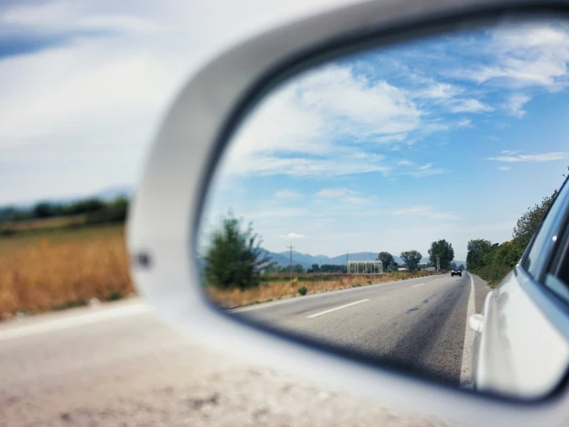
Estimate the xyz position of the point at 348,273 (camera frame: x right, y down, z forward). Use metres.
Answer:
(0.16, 0.15, 1.62)

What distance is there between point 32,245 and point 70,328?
12.7m

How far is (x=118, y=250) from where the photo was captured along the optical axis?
14599mm

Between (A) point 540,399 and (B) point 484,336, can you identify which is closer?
(A) point 540,399

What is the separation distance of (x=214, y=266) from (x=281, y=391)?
247 cm

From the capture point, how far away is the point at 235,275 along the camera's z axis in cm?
207

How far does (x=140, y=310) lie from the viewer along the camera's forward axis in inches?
338

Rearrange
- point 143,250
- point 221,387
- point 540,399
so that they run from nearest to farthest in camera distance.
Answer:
point 540,399 < point 143,250 < point 221,387

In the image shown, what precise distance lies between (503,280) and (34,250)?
15915 millimetres

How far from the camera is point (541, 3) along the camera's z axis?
54.5 inches

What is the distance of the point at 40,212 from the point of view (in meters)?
33.2

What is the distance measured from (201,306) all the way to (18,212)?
110 ft

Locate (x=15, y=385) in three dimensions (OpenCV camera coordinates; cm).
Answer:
(-218, 140, 505)

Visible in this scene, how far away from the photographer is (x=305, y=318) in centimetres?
179

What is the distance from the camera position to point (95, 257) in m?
13.8

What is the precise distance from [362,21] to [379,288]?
65cm

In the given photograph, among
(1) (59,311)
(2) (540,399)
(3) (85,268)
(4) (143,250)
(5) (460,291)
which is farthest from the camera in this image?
(3) (85,268)

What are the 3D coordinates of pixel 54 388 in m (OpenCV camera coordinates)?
(-1.80, 1.37, 4.90)

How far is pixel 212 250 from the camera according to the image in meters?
2.08

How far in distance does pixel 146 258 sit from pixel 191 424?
7.81ft

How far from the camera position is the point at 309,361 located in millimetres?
1755

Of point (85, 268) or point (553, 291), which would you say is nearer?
point (553, 291)

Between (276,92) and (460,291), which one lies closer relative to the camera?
(460,291)
